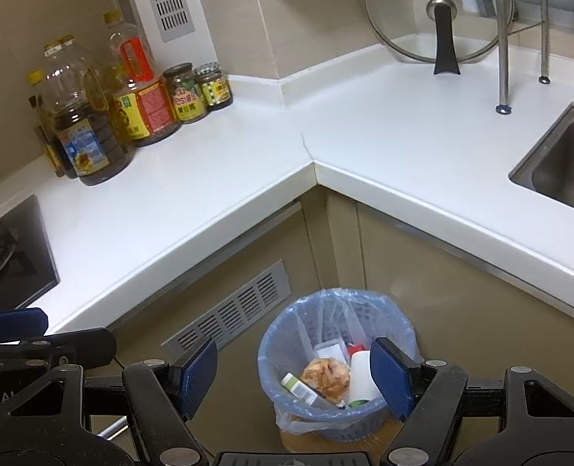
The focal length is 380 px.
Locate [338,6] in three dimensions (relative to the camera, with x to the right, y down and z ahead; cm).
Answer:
(10.6, -47.8, 71.6)

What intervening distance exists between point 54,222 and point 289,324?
0.452 m

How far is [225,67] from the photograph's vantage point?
2.737 feet

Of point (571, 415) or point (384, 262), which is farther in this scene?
point (384, 262)

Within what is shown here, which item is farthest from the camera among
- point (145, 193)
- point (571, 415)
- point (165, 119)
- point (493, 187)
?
point (165, 119)

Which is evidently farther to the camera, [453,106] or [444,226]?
[453,106]

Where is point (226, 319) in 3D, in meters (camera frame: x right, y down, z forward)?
(-0.092, 0.130, 0.576)

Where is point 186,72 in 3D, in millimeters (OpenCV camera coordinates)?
(-208, -335, 746)

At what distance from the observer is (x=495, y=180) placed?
424 millimetres

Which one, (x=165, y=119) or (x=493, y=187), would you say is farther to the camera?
(x=165, y=119)

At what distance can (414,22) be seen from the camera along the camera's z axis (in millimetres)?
872

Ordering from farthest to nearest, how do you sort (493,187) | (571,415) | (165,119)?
(165,119) → (493,187) → (571,415)

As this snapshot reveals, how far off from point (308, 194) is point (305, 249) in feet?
0.305

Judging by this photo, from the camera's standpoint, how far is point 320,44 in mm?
731

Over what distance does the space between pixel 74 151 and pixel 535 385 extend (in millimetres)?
733

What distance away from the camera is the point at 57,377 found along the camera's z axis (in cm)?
7.6

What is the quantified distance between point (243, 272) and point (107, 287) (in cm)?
20.5

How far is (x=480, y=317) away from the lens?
44.5 cm

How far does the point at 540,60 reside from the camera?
66.3 cm

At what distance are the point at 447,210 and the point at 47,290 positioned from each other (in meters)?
0.504

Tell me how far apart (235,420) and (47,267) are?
44.4cm

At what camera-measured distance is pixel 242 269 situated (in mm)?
559

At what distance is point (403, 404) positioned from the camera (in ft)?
0.317
